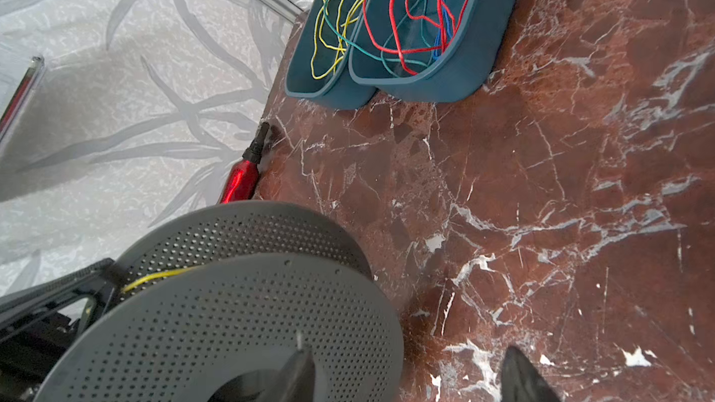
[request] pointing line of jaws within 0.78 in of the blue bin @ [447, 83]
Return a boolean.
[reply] False
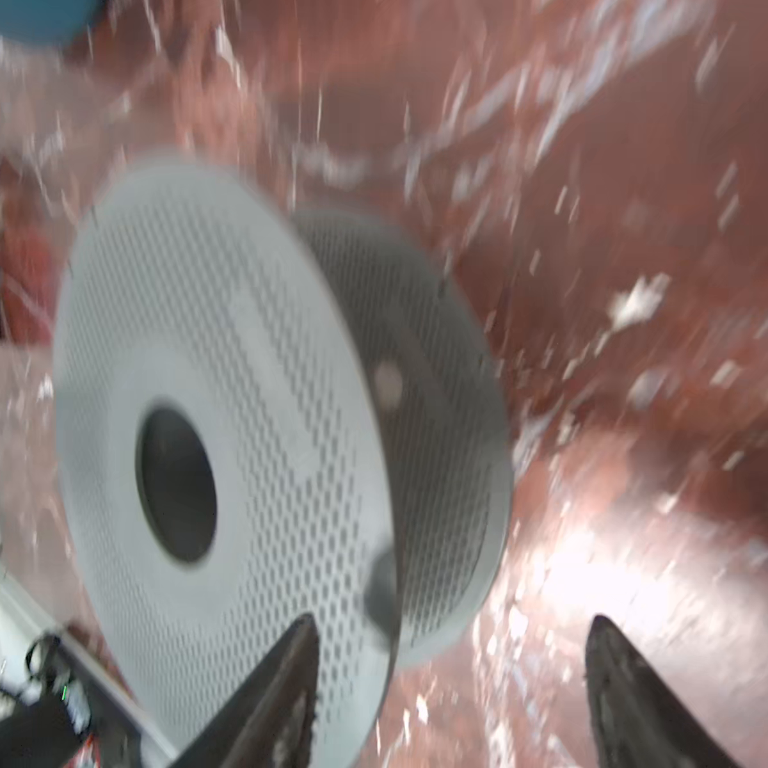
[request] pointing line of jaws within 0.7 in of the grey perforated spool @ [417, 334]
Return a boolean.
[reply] False
